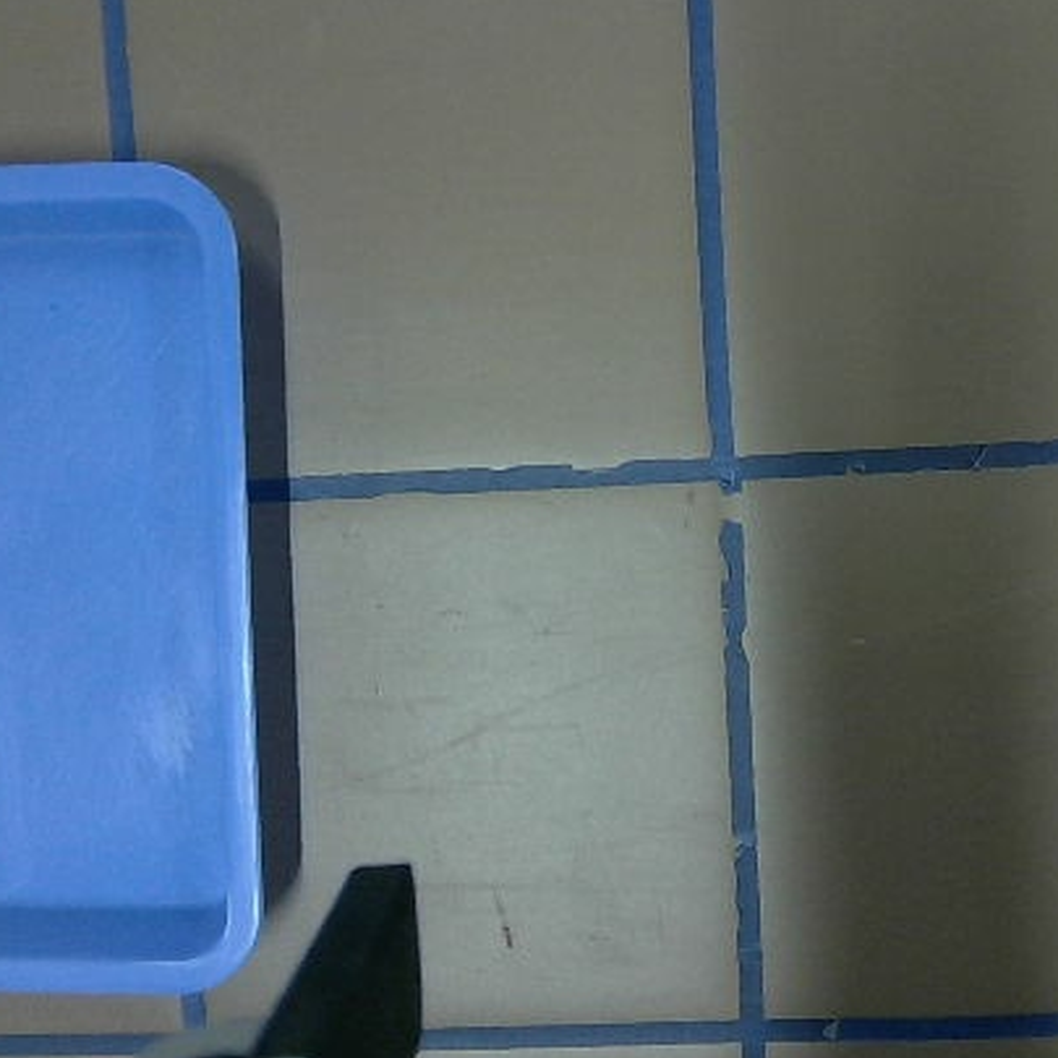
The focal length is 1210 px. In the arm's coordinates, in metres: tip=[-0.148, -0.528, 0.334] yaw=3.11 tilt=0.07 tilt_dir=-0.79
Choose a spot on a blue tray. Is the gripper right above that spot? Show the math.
Blue tray: pixel (53, 458)
Where the gripper would land: (754, 538)
Error right in the picture ≈ -0.292 m
Error up in the picture ≈ 0.036 m
Picture right, in the arm's axes = (cos(yaw), sin(yaw)) = (cos(3.11), sin(3.11)) = (-1.000, 0.032)
Picture up, in the arm's axes = (-sin(yaw), cos(yaw)) = (-0.032, -1.000)
Move = error right · picture right + error up · picture up = -0.292 · (-1.000, 0.032) + 0.036 · (-0.032, -1.000) = (0.291, -0.045) m
Target = tip + move = (-0.148, -0.528) + (0.291, -0.045) = (0.143, -0.573) m
Distance to move = √(0.291² + (-0.045)²) = 0.294 m
Lined up (within 0.02 m)? 0.294 ≥ 0.02, so no
